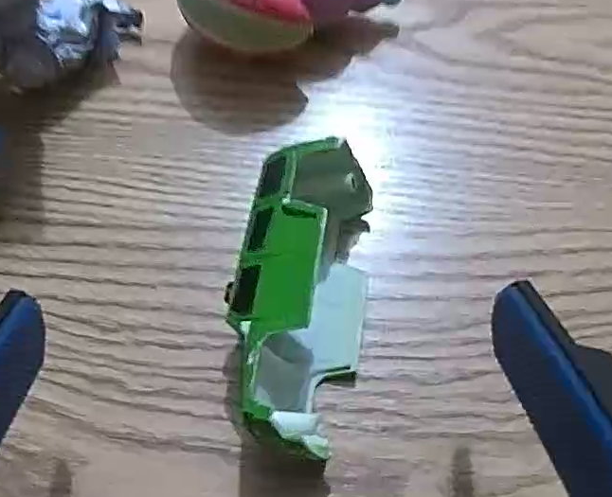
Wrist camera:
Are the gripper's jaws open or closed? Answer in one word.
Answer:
Open
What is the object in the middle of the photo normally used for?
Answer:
It is normally used as a toy for children to play with.
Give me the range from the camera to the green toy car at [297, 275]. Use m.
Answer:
0.130m
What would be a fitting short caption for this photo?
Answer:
Green toy vehicle between gripper jaws
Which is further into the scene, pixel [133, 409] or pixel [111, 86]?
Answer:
pixel [111, 86]
